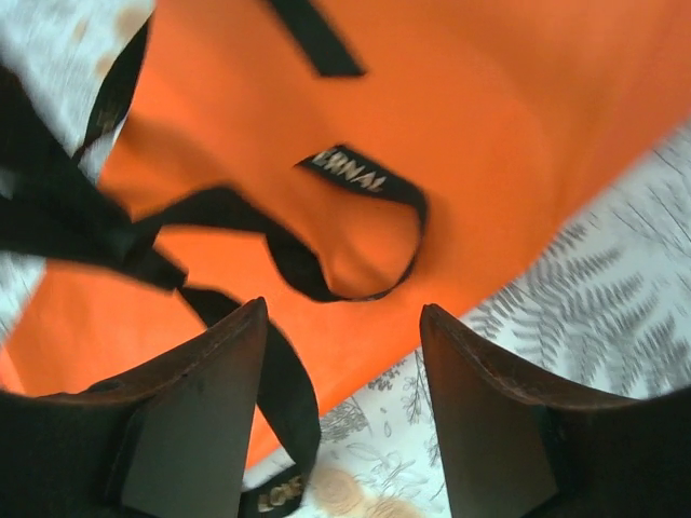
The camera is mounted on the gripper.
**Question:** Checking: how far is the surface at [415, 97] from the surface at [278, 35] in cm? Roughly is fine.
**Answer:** 9

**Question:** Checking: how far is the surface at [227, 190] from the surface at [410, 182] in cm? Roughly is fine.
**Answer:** 10

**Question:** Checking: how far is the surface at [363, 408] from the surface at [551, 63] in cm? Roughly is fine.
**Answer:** 21

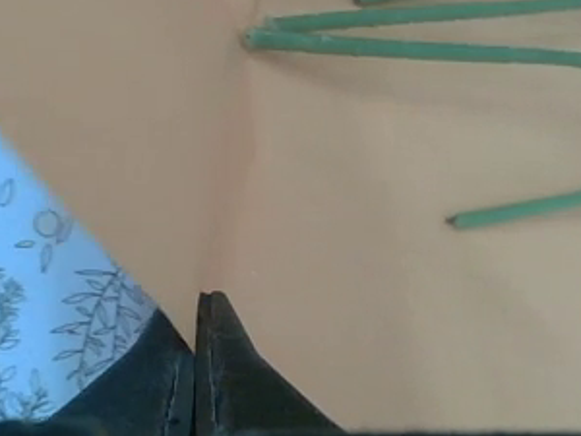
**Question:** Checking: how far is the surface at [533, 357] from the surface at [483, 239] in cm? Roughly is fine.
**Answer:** 4

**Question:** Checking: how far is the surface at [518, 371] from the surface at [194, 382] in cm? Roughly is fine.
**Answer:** 20

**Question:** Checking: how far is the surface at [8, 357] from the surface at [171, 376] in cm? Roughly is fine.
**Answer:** 12

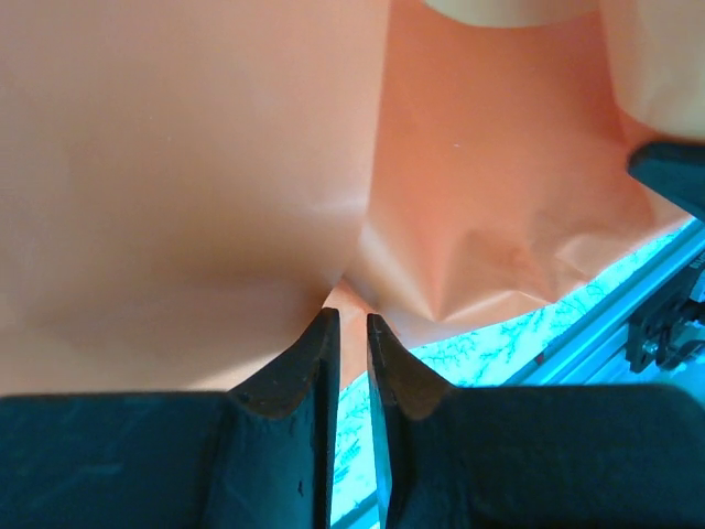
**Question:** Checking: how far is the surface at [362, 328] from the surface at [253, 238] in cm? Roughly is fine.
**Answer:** 6

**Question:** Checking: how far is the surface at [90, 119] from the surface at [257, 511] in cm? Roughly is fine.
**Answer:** 10

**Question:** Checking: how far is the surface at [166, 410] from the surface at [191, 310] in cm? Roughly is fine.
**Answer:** 11

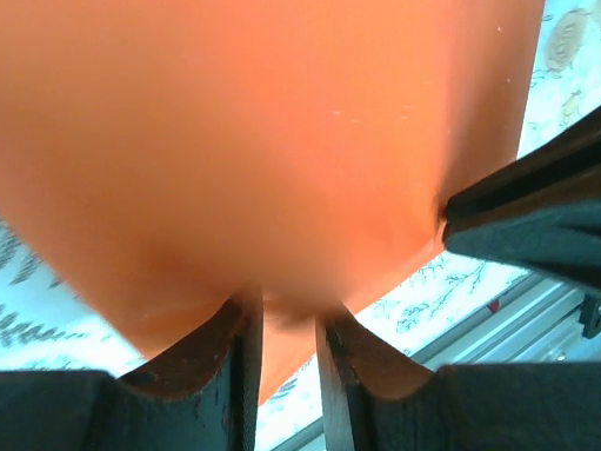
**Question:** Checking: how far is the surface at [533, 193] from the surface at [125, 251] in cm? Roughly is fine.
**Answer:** 13

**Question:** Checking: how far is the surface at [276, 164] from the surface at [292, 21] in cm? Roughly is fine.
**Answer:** 4

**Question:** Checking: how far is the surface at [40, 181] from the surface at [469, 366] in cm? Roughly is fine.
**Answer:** 12

